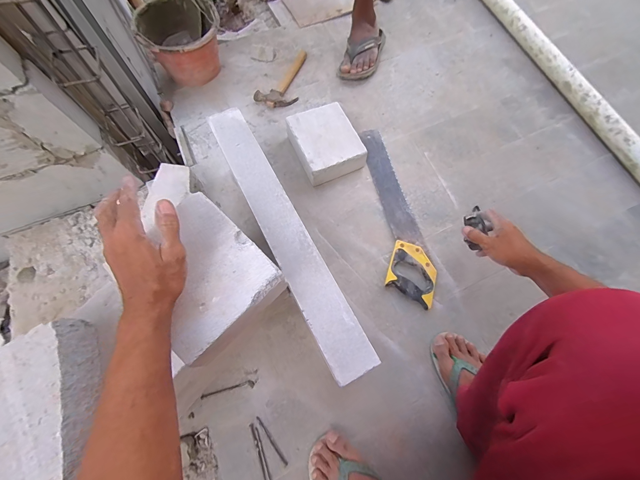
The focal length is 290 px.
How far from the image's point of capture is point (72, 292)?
2.369 ft

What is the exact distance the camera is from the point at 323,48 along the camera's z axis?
3.191ft

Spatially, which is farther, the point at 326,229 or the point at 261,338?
the point at 326,229

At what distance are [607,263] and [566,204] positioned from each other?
170mm

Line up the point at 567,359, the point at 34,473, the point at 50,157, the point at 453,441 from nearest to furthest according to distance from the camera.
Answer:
1. the point at 567,359
2. the point at 34,473
3. the point at 453,441
4. the point at 50,157

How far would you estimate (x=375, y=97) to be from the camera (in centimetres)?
90.7

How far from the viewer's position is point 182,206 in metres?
0.443

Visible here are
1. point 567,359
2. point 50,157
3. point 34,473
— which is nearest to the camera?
point 567,359

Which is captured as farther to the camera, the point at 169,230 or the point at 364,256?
the point at 364,256

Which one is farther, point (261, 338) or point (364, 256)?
point (364, 256)

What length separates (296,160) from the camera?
824mm

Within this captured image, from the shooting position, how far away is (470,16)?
3.393 feet

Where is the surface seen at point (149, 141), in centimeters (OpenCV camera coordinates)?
(-49.8, -28.8, 84.9)

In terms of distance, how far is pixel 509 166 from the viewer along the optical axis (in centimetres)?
81.7

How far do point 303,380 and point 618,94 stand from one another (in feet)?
4.407

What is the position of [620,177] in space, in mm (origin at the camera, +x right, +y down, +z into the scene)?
(845, -177, 818)

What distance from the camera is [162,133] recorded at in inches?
36.03

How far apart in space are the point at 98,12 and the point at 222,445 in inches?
45.37

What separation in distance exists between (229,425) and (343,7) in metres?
1.308

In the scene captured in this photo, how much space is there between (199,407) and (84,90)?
749mm

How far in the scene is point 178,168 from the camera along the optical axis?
718mm

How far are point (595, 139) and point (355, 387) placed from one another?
3.194 feet

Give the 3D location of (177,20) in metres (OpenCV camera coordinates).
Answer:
(-0.424, -0.653, 0.867)
